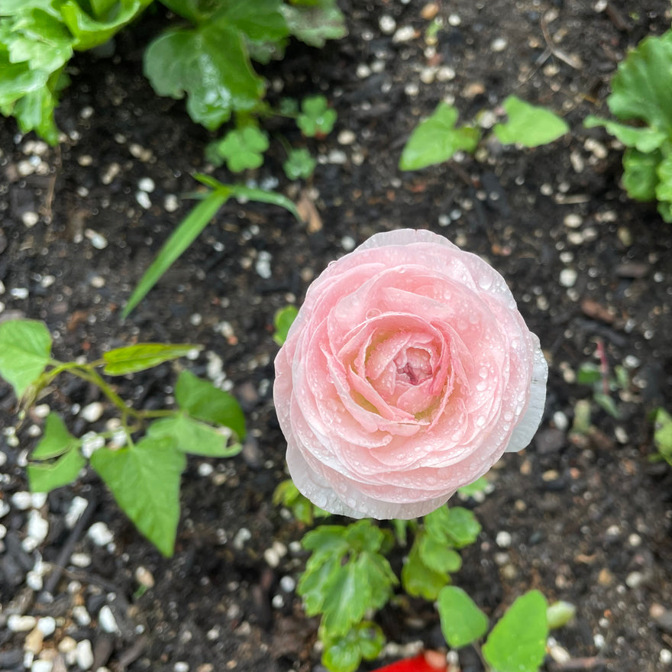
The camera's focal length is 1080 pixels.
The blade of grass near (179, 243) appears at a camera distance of 0.398 m.
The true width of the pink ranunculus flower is 0.073 m.
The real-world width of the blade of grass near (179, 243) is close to 0.007 m.
